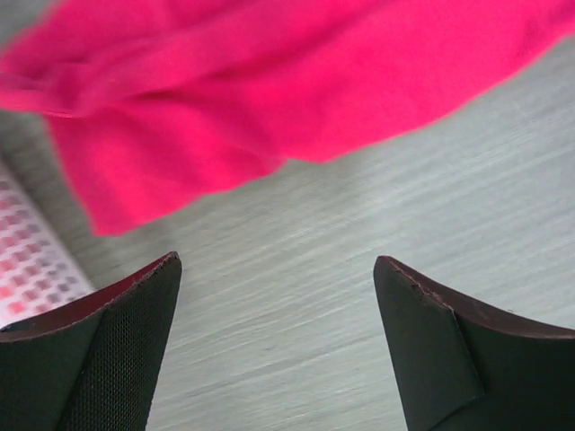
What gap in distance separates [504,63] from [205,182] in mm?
180

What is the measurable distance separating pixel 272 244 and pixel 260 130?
0.275 feet

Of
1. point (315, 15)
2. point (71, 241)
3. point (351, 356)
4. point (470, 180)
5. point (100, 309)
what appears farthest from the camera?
point (351, 356)

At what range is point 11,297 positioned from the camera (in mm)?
182

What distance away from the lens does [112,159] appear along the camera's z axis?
0.688ft

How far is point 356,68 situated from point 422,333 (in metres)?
0.144

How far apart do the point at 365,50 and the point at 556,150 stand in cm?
13.7

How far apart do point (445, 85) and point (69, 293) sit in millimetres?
264

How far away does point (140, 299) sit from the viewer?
0.106 m

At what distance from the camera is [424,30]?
181mm

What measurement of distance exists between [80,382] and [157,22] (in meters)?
0.186

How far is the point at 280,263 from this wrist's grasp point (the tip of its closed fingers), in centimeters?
10.6

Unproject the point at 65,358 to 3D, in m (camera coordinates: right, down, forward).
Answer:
(-0.044, 0.028, 0.069)

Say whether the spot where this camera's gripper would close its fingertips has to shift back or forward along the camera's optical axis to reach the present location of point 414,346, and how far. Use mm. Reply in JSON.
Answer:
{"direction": "back", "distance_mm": 43}

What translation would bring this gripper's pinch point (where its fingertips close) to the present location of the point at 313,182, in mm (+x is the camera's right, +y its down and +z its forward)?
(20, -41, 82)

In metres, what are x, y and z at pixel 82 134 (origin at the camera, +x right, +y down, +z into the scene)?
(-0.121, -0.049, 0.206)

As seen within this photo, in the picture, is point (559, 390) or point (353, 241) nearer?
point (559, 390)

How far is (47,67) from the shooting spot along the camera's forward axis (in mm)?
197

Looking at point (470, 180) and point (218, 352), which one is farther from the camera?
point (218, 352)

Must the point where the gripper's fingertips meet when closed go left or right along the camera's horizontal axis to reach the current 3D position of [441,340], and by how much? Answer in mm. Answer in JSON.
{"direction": "right", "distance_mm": 42}

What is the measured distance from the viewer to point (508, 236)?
0.778ft

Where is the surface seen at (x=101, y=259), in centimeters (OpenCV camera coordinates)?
(-13.9, 3.2, 26.1)

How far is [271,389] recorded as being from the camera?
29.6 cm

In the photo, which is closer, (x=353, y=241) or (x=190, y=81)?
(x=190, y=81)

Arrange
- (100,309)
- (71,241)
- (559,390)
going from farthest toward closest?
(71,241) → (100,309) → (559,390)

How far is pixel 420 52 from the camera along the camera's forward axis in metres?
0.186

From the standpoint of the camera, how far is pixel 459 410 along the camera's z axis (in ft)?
0.265
